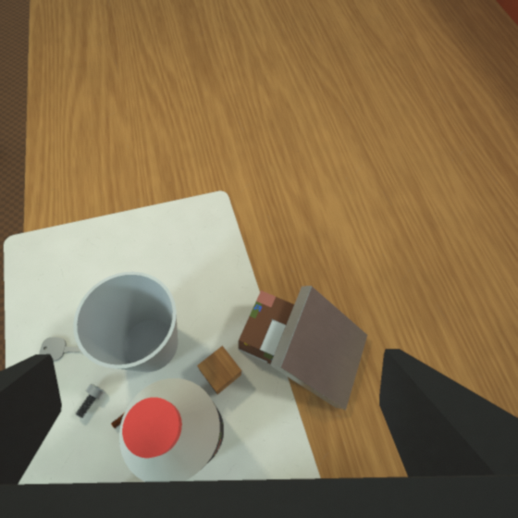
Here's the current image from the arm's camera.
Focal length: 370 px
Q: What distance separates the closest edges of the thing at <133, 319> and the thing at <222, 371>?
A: 2.9 cm
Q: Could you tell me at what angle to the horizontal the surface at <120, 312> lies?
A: 83°
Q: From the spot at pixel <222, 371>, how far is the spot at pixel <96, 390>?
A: 13.1 cm
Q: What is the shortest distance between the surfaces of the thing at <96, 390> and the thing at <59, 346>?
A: 3.7 cm
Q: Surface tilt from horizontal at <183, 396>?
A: 63°
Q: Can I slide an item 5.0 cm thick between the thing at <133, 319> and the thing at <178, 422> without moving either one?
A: No
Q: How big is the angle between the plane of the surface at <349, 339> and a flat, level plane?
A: 39°
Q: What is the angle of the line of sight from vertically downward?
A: 26°
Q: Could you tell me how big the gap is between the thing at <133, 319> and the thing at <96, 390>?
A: 3.2 cm
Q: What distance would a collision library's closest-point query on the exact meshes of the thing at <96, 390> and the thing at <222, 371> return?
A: 9.9 cm
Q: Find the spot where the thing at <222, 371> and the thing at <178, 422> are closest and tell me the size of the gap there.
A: 1.0 cm
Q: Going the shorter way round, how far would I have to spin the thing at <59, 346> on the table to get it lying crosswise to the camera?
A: 3°
